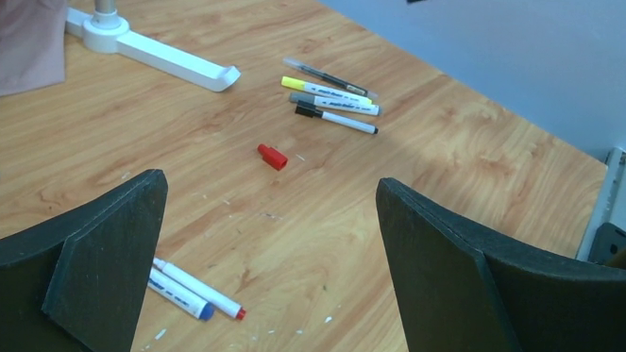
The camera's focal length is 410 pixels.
- Picture a shutter sliding down over the image from the top. Which gets covered first: the black cap seen at (x=305, y=108) or the white pen seen at (x=222, y=302)?
= the black cap
- To focus on the black cap seen at (x=305, y=108) instead of the white pen seen at (x=222, y=302), should a photographer set the lens farther or nearer?
= farther
- Ranked by vertical place in the image, with rank 1 nearest the top edge, which of the white pen seen at (x=222, y=302) or the red cap seen at (x=275, y=159) has the lower-numbered rank?
= the red cap
- Assuming they are the same real size, which would fill more of this camera's frame, the white pen seen at (x=222, y=302) or the black cap seen at (x=305, y=108)?
= the white pen
